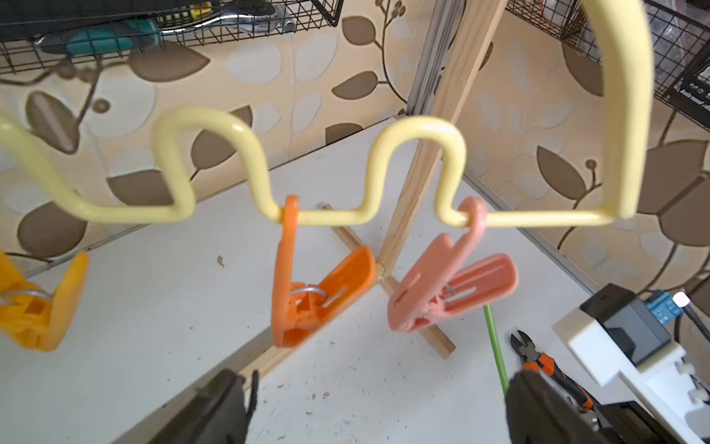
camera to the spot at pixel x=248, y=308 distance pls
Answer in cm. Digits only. 47.2
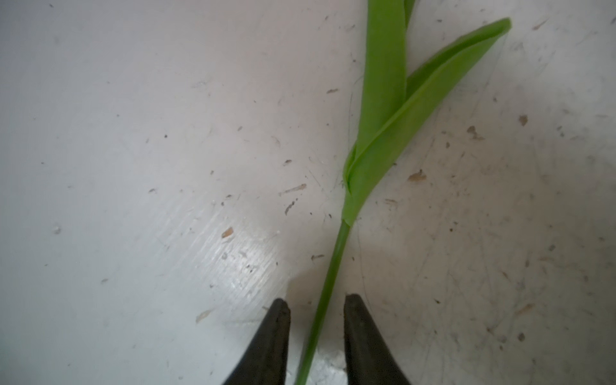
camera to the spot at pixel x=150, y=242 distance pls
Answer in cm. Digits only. 10.2
